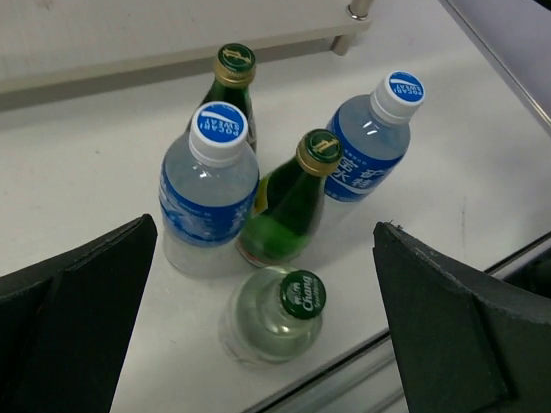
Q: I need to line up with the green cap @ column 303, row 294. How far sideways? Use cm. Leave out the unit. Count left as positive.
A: -1.9
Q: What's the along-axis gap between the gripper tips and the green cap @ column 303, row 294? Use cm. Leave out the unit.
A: 0.8
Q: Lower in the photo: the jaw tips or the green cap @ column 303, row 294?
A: the green cap @ column 303, row 294
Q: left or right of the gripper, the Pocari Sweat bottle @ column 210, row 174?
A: left
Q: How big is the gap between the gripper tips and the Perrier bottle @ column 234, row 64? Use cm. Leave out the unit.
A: 14.2
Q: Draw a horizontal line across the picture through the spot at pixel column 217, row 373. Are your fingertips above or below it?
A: above
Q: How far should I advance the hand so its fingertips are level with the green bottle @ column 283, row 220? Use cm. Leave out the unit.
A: 8.5
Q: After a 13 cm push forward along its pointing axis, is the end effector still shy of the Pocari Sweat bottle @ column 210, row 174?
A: no
